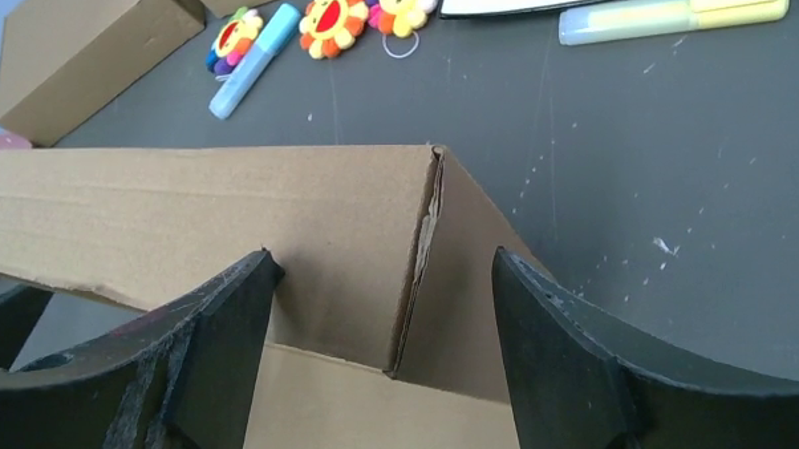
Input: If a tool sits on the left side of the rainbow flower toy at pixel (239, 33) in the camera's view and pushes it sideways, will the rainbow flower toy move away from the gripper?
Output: no
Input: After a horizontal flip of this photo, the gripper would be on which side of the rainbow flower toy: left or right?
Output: left
